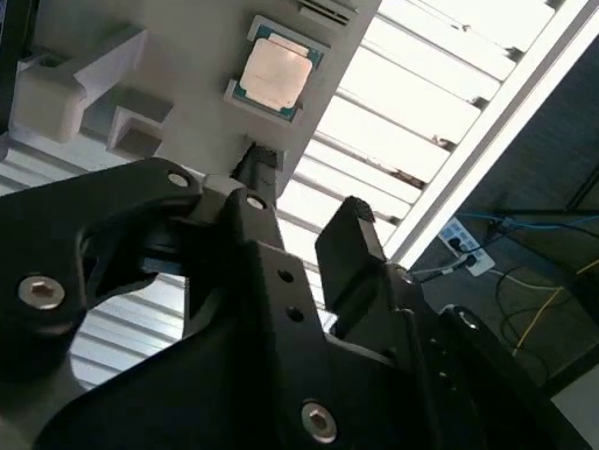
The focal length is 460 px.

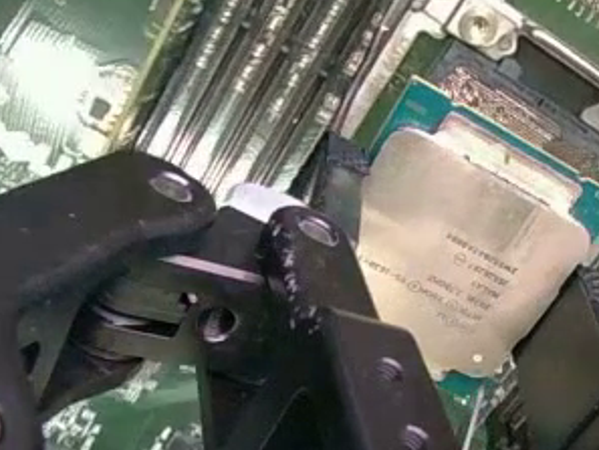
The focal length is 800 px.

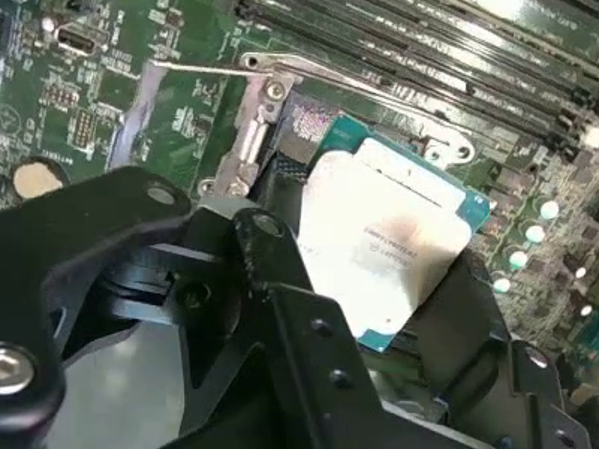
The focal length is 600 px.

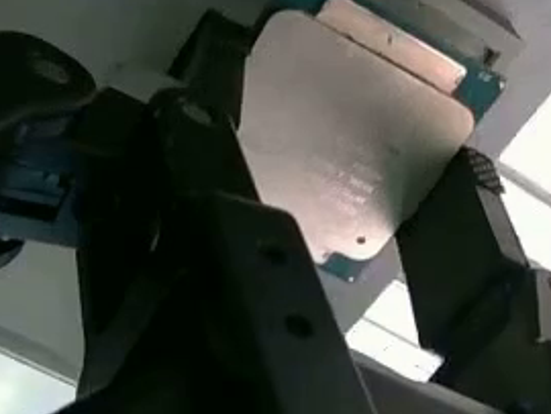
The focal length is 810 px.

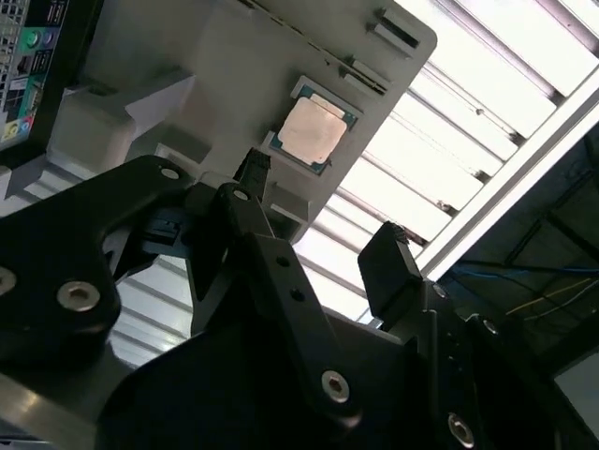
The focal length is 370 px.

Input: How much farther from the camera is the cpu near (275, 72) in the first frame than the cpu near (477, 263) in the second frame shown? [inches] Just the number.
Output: 6.9
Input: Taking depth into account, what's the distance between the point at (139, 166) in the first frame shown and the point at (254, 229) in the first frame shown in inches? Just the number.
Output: 1.2
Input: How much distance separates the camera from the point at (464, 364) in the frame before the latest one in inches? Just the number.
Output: 4.9
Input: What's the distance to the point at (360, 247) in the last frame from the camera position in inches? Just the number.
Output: 14.1
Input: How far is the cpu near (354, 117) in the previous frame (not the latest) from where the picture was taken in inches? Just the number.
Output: 5.7
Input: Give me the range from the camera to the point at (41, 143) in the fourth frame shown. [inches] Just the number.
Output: 4.1
